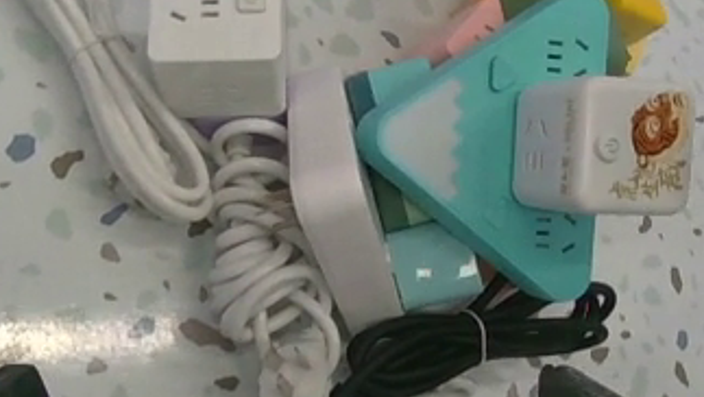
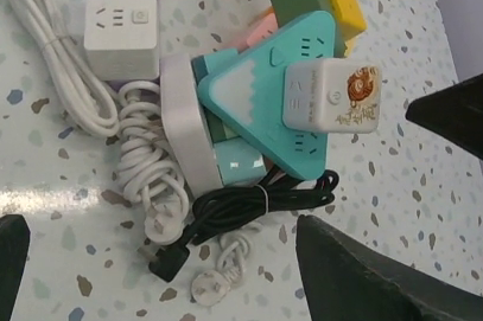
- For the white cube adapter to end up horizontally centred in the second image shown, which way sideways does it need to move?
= right
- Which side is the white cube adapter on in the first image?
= left
